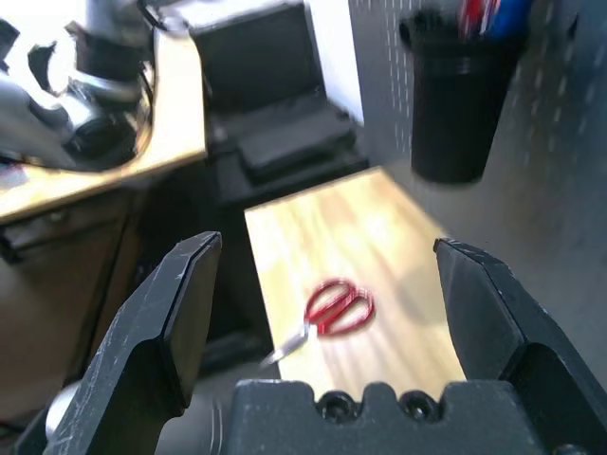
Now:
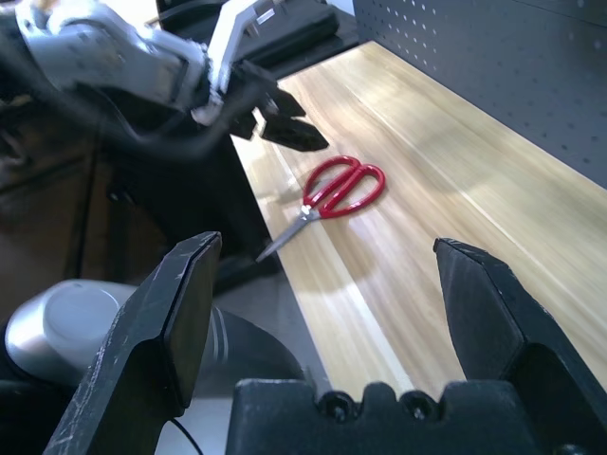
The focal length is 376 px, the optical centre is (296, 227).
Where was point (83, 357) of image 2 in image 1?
hidden
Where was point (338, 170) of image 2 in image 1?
[336, 291]
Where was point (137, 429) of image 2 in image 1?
on the gripper
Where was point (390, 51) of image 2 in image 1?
[394, 180]
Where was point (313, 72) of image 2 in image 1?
[326, 190]
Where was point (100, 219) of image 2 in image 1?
[121, 281]
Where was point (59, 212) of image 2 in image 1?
[85, 270]
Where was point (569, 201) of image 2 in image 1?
hidden
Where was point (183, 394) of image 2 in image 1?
on the gripper
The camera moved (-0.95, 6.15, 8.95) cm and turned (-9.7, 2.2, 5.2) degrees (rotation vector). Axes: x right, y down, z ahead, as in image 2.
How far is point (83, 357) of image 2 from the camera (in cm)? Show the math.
Same point in image 1: hidden, so can't triangulate
Estimated depth ≈ 30.2 cm
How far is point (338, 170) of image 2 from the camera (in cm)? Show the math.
Same point in image 1: (336, 291)
Lens distortion: small
Corrected for the turn = (336, 291) rotated by (9.7, -2.2, -5.2) degrees = (324, 224)
Parallax in y = 224 − 170 = 54 px
Pixels from centre = 224 − 227 = -3 px
Depth = (focal length × move down − pixels from centre × move ahead) ÷ parallax = (376 × 6.15 − (-3) × 8.95) ÷ 54 = (2312.4 − (-26.85)) ÷ 54 = 2339.25 ÷ 54 = 43.3 cm
